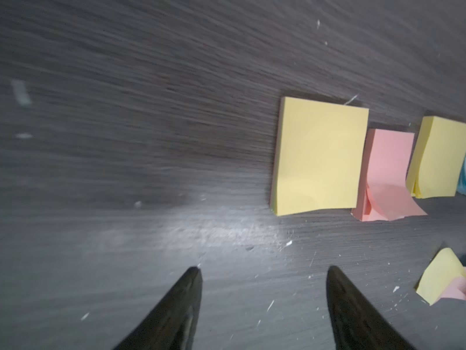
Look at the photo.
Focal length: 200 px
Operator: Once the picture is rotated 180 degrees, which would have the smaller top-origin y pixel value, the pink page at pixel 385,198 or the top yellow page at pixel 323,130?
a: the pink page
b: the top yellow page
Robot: a
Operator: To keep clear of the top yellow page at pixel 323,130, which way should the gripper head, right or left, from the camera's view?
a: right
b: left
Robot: b
